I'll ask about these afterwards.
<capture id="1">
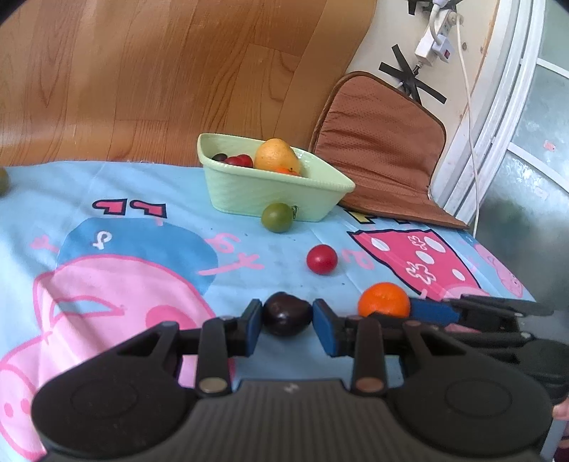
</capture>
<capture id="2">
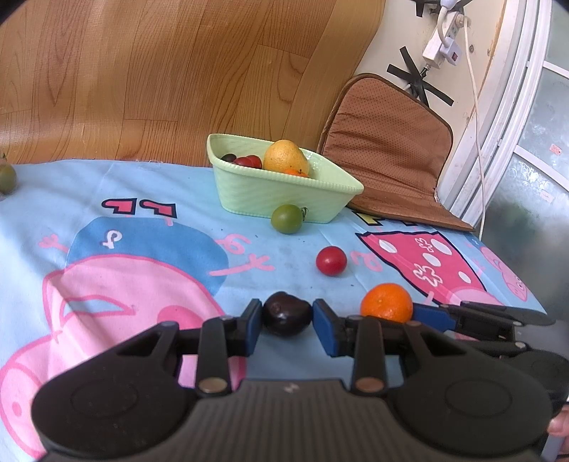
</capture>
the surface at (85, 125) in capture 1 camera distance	275 millimetres
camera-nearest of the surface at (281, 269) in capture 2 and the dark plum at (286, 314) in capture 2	the dark plum at (286, 314) in capture 2
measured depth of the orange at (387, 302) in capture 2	168 millimetres
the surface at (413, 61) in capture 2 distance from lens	392 millimetres
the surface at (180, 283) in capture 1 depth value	164 millimetres
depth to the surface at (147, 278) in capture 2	156 millimetres
